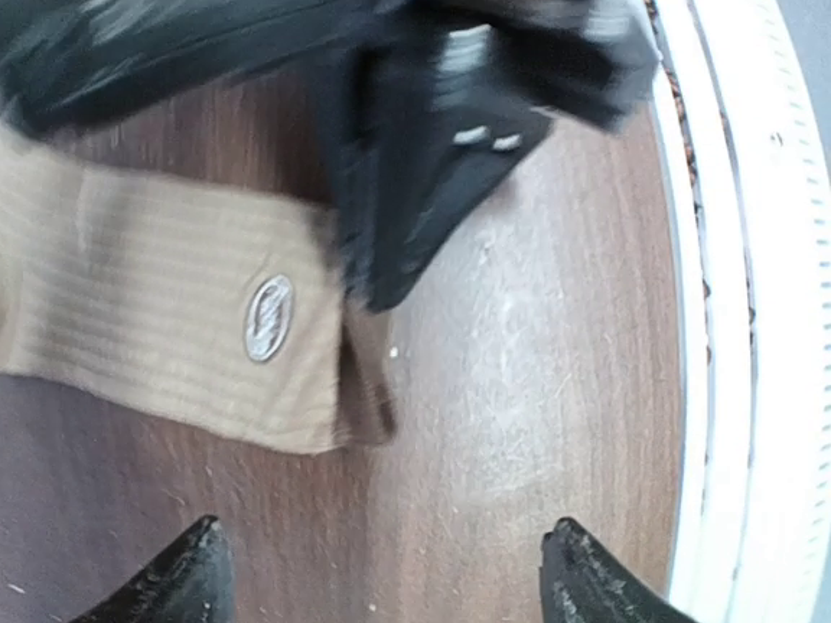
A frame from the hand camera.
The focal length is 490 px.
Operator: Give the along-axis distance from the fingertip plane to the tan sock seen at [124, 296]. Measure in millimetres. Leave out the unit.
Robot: 78
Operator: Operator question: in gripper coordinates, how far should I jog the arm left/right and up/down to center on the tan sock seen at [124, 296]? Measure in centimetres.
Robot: left by 9.3, up by 2.2
